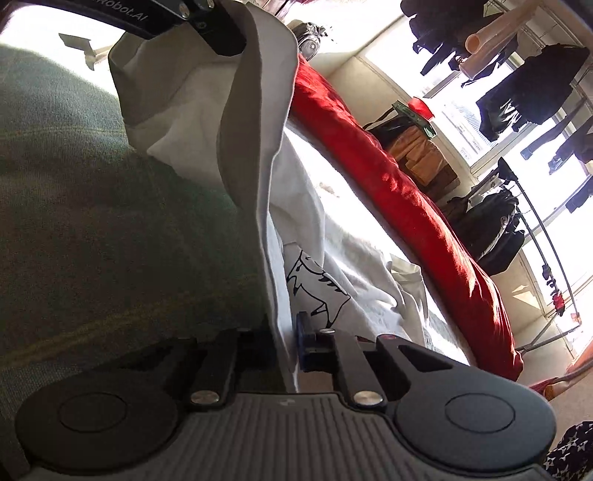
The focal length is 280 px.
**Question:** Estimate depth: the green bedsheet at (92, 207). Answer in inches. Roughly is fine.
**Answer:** It's roughly 5 in from the lens.

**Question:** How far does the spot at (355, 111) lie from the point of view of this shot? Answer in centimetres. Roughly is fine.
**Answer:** Maybe 221 cm.

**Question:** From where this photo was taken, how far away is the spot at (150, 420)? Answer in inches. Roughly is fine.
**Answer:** 2 in or so.

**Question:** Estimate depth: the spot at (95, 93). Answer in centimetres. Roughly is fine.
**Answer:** 19 cm, roughly.

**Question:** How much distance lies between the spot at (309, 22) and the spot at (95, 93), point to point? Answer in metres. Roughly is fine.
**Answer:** I'd say 2.00 m.

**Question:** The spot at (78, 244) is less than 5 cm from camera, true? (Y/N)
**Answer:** N

